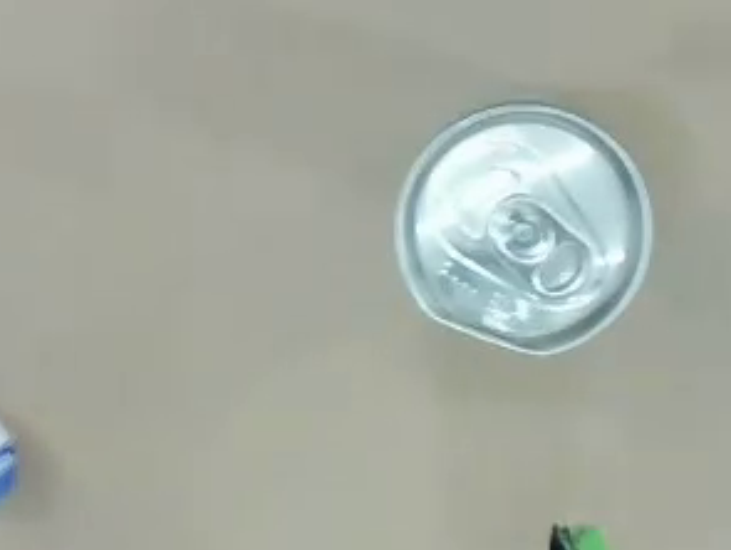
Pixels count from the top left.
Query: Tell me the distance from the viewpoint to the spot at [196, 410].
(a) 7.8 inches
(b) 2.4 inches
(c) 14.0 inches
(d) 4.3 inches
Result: c
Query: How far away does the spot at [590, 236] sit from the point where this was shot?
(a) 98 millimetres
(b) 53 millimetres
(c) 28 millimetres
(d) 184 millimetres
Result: d
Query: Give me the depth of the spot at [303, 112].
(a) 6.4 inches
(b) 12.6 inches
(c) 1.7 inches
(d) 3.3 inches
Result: b
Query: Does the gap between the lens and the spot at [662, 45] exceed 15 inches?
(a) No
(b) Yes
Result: a
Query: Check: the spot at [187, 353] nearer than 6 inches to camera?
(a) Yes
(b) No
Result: b
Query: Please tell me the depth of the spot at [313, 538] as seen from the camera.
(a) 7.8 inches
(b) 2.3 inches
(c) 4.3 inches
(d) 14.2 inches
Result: d
